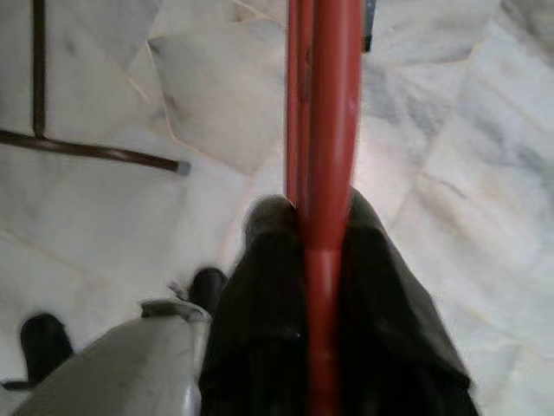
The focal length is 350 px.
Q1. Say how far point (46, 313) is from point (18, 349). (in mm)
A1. The segment joining point (46, 313) and point (18, 349) has a length of 72mm.

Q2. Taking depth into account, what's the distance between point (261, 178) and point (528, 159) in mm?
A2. The direct distance between point (261, 178) and point (528, 159) works out to 539mm.

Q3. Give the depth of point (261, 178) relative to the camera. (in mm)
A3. Along the camera's viewing axis, point (261, 178) is 651mm out.

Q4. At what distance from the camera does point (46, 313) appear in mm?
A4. As far as I can tell, point (46, 313) is 603mm from the camera.

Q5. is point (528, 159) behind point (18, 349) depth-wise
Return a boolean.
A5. True

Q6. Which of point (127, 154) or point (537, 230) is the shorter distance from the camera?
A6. Between point (127, 154) and point (537, 230), the one closer to the camera is point (127, 154).

